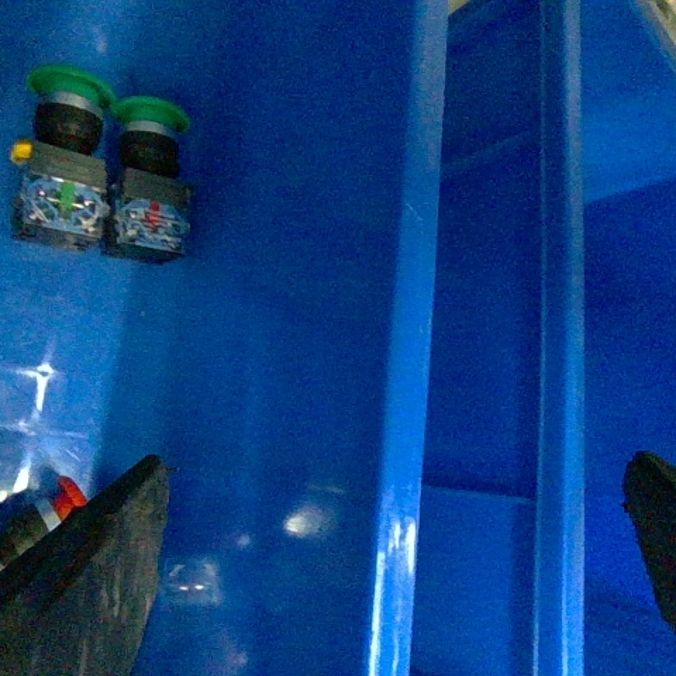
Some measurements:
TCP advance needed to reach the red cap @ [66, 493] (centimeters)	10.4
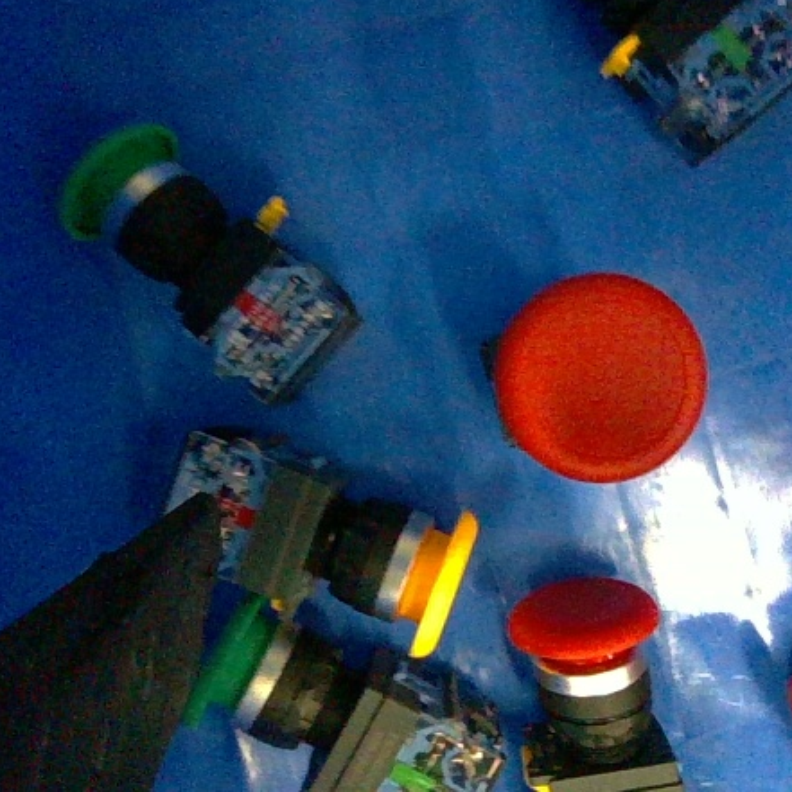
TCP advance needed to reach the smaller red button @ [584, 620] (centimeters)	4.0
